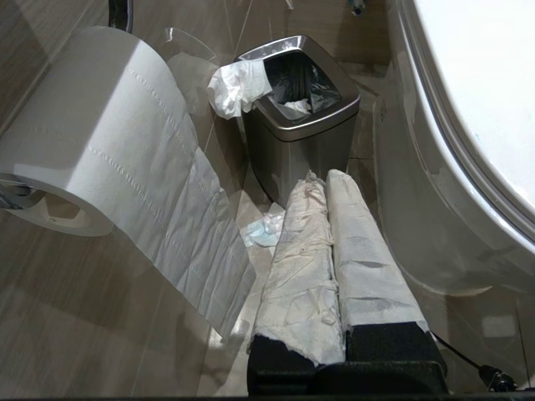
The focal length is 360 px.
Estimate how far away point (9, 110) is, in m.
0.23
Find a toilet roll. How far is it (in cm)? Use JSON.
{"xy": [96, 145], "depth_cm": 17.7}
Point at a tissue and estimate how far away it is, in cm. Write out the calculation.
Position in the image: (237, 87)
Endpoints: (209, 98), (267, 79)
Apparent size = sqrt((267 - 209)**2 + (98 - 79)**2) = 61 px
True size ~ 10.3 cm
Distance from the camera = focal length * true size / apparent size = 360 * 10.3 / 61 = 60.8 cm
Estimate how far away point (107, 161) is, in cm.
18.4
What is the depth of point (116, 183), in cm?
19.1
